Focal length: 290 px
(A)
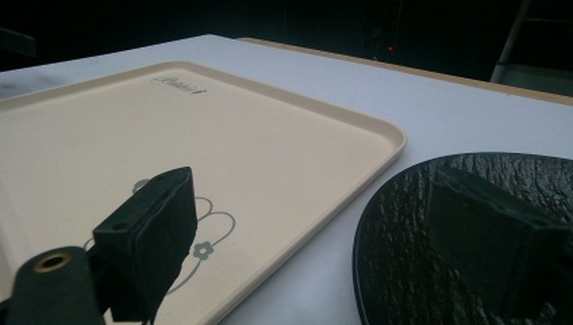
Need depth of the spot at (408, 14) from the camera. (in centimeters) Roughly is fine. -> around 166 centimeters
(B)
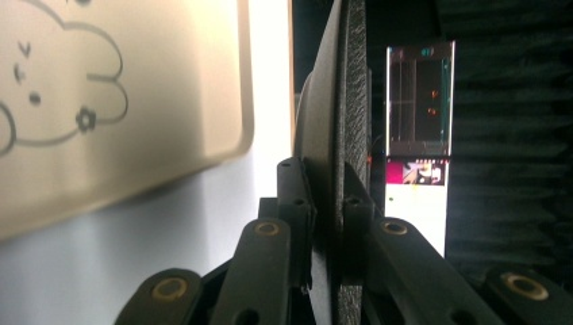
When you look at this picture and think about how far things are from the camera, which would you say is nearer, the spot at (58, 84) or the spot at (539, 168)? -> the spot at (58, 84)
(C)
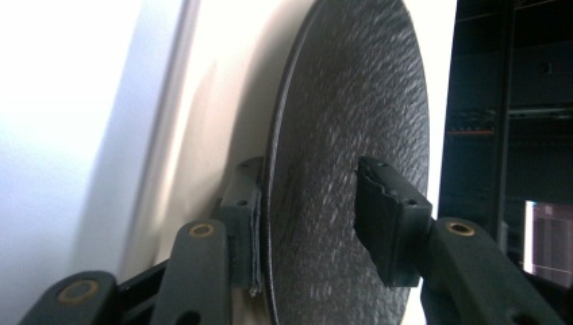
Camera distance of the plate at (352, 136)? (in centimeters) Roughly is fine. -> around 14 centimeters
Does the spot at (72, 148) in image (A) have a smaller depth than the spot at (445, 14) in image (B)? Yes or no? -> yes
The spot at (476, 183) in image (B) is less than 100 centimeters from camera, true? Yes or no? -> no
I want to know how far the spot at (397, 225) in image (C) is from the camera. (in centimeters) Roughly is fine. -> around 7 centimeters
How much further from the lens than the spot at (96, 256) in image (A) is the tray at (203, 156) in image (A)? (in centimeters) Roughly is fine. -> around 18 centimeters
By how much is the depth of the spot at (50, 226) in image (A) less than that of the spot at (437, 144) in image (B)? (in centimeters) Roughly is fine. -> 140 centimeters
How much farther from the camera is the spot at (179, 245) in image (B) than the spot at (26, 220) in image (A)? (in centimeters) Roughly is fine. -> 4 centimeters
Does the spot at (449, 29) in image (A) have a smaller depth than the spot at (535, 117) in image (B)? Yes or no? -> yes
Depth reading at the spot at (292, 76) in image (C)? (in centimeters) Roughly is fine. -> around 9 centimeters
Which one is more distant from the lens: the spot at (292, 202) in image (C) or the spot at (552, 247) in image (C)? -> the spot at (552, 247) in image (C)
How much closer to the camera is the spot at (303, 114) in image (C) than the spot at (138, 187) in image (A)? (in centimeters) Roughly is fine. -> 11 centimeters
